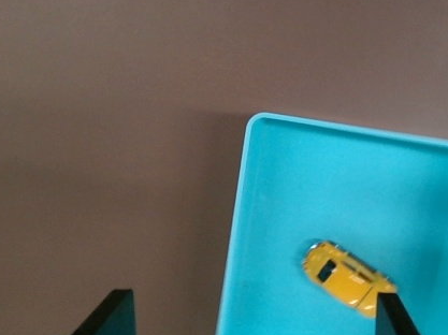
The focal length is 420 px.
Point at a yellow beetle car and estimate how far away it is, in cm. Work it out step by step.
Location: (353, 282)
Edge pixels: (336, 297), (360, 260)
Apparent size = √((360 - 336)² + (297 - 260)²) = 44 px
Physical size ≈ 4.6 cm
Distance = focal length · physical size / apparent size = 420 · 4.6 / 44 = 43.9 cm
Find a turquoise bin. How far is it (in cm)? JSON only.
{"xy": [423, 207], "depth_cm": 45.1}
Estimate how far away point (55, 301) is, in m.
0.473
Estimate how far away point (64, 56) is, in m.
0.423
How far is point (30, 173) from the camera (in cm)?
44.5
